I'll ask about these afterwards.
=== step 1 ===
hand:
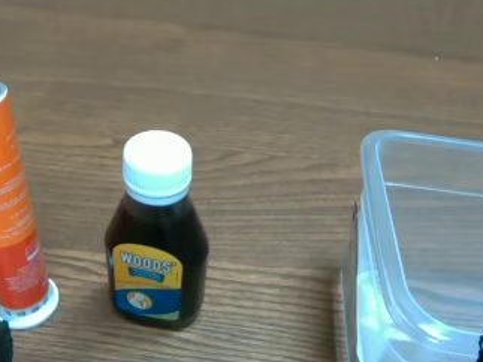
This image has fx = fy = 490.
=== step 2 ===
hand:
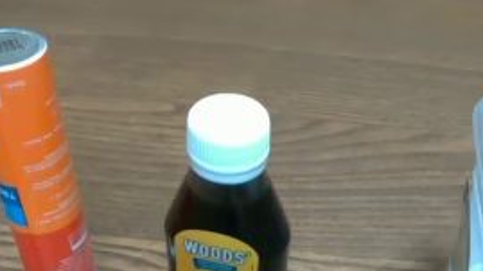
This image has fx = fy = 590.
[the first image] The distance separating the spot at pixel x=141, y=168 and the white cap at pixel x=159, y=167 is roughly 0.7 cm.
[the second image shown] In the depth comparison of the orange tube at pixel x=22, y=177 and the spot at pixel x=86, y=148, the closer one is the orange tube at pixel x=22, y=177.
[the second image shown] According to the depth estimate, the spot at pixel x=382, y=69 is 45.1 cm from the camera.
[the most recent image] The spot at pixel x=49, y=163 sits 21.4 cm from the camera.
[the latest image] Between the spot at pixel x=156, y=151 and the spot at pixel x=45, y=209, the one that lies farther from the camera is the spot at pixel x=156, y=151.
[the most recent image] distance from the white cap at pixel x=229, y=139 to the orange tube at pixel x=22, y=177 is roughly 7.1 cm
